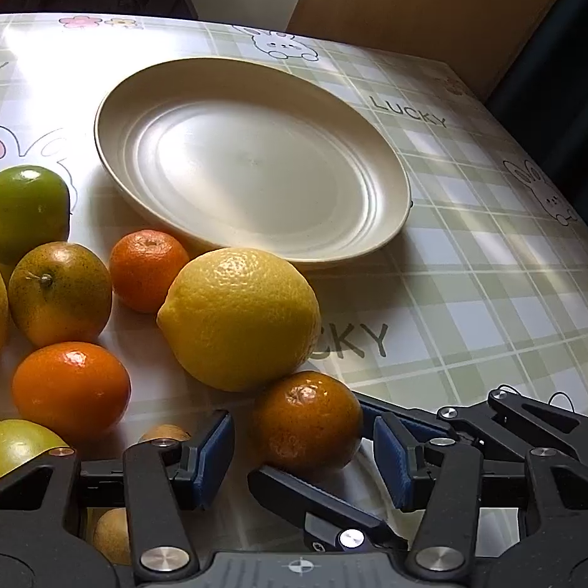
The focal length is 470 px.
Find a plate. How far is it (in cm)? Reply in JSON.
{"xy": [230, 153], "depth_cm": 27.8}
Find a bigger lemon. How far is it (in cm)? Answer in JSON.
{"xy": [240, 319], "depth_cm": 16.0}
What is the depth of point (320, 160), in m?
0.306
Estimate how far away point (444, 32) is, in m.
0.547
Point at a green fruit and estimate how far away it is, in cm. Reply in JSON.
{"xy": [18, 211], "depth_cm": 16.0}
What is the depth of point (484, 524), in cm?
20.0
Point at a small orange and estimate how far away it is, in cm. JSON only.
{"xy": [70, 386], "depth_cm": 13.7}
